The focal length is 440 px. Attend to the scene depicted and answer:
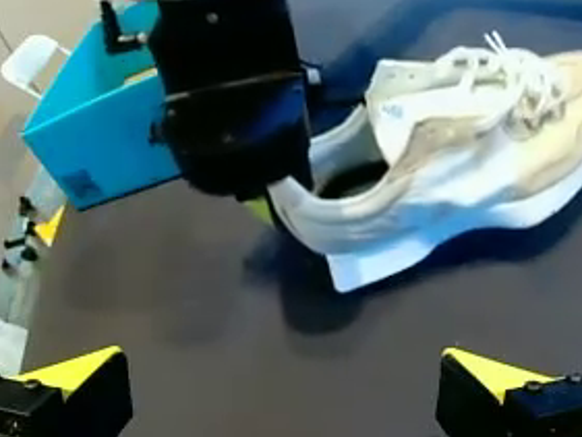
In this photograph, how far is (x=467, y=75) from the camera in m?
0.26

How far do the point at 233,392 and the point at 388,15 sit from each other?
0.62m

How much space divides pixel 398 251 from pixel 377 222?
0.128 feet

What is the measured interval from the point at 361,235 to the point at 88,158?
0.36 meters

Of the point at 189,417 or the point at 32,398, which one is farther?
the point at 189,417

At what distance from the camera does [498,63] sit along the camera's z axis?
0.25 meters

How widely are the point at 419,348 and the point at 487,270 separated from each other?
87 millimetres

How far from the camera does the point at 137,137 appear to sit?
0.48 metres

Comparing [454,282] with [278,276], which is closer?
[454,282]

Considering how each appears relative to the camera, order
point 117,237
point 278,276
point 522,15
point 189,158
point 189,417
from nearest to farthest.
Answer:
point 189,158
point 189,417
point 278,276
point 117,237
point 522,15

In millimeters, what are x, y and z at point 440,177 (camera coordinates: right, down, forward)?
(94, -25, 264)

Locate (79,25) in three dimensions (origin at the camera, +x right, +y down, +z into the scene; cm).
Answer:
(-129.2, -115.7, 226.1)

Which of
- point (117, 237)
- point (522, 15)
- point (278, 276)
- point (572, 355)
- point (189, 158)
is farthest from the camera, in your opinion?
point (522, 15)

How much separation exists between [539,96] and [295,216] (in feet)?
0.61

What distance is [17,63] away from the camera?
4.810ft

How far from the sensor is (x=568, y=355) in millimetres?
262

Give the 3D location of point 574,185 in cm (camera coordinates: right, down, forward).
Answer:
(20.0, -2.0, 26.2)

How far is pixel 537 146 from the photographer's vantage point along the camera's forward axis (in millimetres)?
256

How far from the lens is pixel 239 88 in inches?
7.80

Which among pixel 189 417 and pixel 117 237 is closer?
pixel 189 417

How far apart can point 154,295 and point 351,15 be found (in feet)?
1.86

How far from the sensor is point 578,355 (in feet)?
0.85

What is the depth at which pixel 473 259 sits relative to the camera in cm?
34.1
